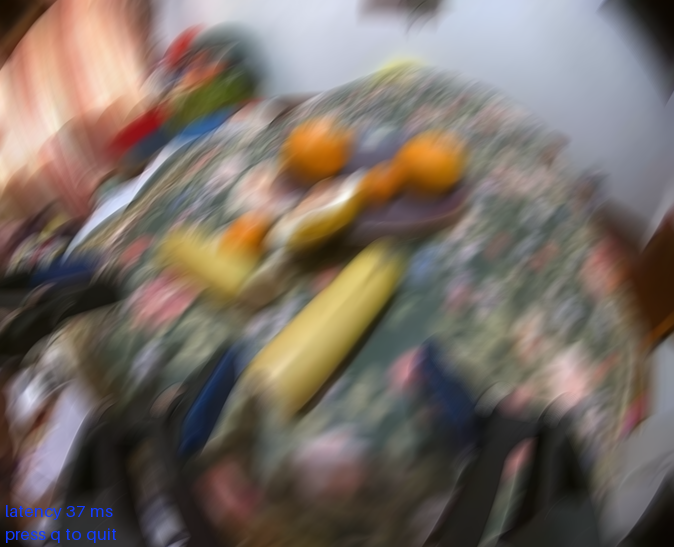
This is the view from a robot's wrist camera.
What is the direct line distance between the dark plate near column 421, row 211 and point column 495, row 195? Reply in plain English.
From the dark plate near column 421, row 211 to point column 495, row 195 it is 10.0cm.
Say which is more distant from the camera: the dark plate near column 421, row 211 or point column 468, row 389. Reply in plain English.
Of the dark plate near column 421, row 211 and point column 468, row 389, the more remote from the camera is the dark plate near column 421, row 211.
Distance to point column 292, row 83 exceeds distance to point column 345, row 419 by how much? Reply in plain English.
Seen from the camera, point column 292, row 83 lies further off than point column 345, row 419 by about 115.4cm.
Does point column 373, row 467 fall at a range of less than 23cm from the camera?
Yes.
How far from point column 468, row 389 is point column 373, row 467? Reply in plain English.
The segment joining point column 373, row 467 and point column 468, row 389 has a length of 6.4cm.
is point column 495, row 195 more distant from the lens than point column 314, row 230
Yes.
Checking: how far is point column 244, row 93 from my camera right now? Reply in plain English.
The range from the camera to point column 244, row 93 is 132.4cm.
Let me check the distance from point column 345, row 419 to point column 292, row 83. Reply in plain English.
The real-world distance between point column 345, row 419 and point column 292, row 83 is approximately 174.6cm.
